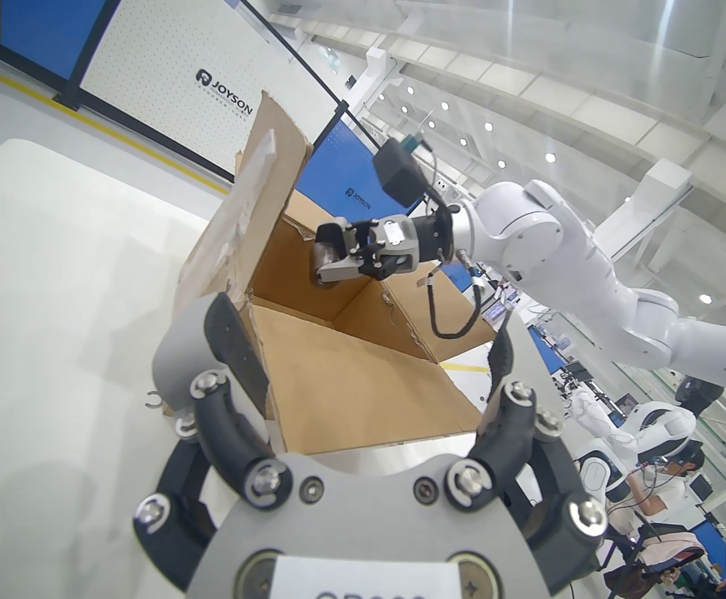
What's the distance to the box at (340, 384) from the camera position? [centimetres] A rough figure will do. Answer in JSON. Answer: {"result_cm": 20}
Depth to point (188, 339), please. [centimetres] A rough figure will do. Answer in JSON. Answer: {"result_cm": 8}
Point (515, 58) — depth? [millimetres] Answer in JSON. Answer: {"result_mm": 4603}
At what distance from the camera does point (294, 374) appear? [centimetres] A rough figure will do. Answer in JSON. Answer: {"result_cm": 17}
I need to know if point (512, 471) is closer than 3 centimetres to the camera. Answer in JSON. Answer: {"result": false}
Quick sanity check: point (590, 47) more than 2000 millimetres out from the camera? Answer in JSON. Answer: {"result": true}
